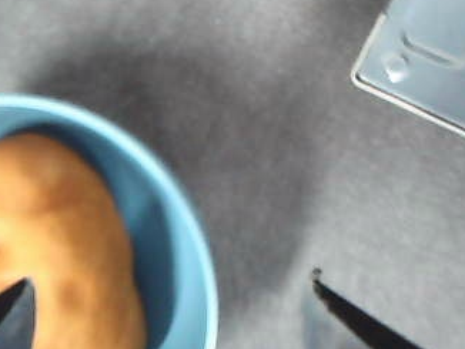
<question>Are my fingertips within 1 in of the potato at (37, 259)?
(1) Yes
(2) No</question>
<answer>(2) No</answer>
